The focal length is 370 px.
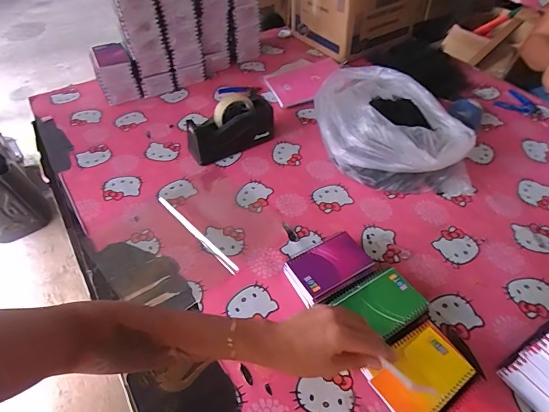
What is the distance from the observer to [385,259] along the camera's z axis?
69.2 centimetres

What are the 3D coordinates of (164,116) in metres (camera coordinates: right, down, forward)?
(-0.309, -0.251, 1.022)

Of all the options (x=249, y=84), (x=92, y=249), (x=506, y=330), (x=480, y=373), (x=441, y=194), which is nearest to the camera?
(x=480, y=373)

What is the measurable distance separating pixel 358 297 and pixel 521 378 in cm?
24.2

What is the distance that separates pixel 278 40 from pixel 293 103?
1.556ft

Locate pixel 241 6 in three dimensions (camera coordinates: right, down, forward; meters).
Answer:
(-0.102, -0.622, 1.140)

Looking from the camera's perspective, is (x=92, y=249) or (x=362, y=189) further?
(x=362, y=189)

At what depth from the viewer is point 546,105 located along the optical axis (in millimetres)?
1066

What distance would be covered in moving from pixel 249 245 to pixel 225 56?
785mm

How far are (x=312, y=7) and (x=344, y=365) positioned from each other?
1219 millimetres

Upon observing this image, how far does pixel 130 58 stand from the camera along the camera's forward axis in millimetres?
1014

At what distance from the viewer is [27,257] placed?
5.979 feet

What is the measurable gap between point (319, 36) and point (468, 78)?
51.0cm

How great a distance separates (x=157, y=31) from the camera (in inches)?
39.53

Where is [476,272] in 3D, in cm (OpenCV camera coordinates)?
(37.1, 12.3, 67.4)

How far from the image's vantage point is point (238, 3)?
1.126 m

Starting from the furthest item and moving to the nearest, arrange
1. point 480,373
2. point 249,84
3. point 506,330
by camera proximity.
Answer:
point 249,84 > point 506,330 > point 480,373

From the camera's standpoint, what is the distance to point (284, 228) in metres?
0.734

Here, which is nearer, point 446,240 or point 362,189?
point 446,240

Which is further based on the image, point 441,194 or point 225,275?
point 441,194

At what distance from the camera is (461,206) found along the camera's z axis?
2.590ft

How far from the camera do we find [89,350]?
0.380m

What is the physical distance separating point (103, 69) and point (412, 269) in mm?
916
